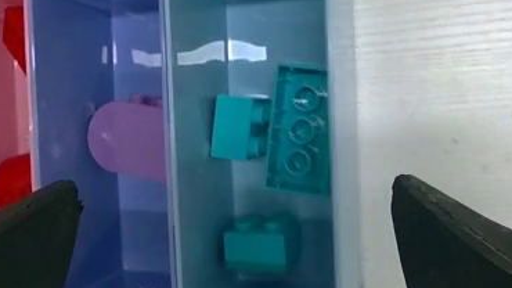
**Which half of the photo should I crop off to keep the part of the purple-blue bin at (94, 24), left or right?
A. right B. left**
A

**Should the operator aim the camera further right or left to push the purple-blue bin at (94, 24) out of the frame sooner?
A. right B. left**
A

